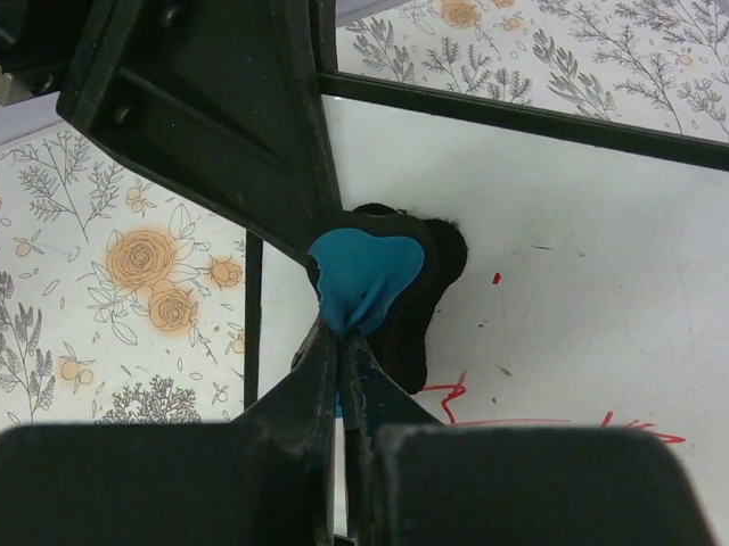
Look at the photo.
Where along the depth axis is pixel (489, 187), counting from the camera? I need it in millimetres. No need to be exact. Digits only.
134
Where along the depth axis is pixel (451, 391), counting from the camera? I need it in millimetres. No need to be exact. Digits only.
171
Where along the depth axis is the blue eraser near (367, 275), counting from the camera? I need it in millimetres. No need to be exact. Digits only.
126
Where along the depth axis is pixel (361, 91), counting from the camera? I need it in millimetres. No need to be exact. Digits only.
127
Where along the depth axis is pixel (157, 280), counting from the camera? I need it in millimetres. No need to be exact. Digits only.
299
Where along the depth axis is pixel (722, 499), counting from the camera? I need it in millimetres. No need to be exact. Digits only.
169
